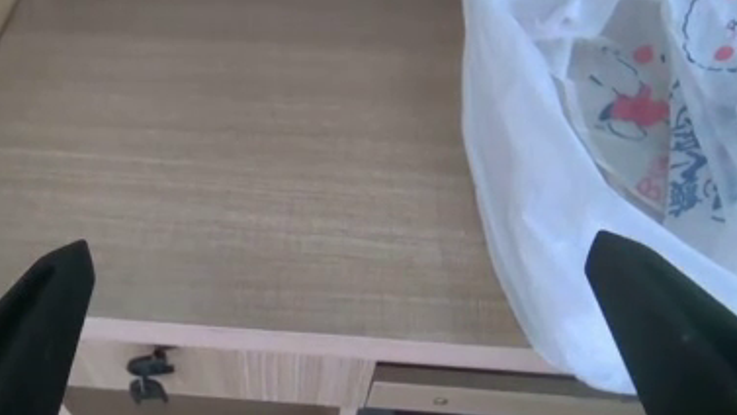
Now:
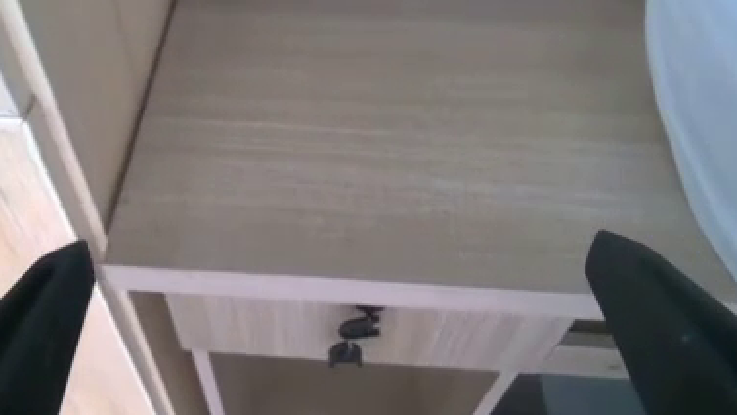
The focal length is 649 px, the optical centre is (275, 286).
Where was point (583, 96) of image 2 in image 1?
[404, 126]
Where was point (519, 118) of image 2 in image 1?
[332, 148]
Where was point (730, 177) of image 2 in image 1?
[505, 217]
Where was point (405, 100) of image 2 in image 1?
[219, 129]
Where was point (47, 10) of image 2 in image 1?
out of view
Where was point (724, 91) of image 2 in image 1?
[496, 128]
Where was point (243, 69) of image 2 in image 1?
[60, 95]
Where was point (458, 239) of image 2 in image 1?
[239, 277]
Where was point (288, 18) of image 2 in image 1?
[119, 42]
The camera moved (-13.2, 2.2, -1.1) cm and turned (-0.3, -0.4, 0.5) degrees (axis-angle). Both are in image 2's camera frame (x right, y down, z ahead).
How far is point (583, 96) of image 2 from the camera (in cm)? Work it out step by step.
Same point in image 1: (404, 126)
Lens distortion: small
Corrected for the turn = (404, 126) rotated by (0.3, 0.4, -0.5) degrees = (407, 121)
Shift in x = 407 - 583 = -176 px
Pixels from centre = 407 - 275 = 132 px
Depth = (focal length · move right - pixels from centre · move ahead) / shift = (649 · (-13.2) - 132 · (-1.1)) / (-176) = (-8566.8 - (-145.2)) / (-176) = -8421.6 / (-176) = 47.9 cm
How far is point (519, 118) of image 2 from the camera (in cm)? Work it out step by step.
Same point in image 1: (332, 148)
Lens distortion: small
Corrected for the turn = (332, 148) rotated by (0.3, 0.4, -0.5) degrees = (335, 144)
Shift in x = 335 - 519 = -184 px
Pixels from centre = 335 - 275 = 60 px
Depth = (focal length · move right - pixels from centre · move ahead) / shift = (649 · (-13.2) - 60 · (-1.1)) / (-184) = (-8566.8 - (-66)) / (-184) = -8500.8 / (-184) = 46.2 cm
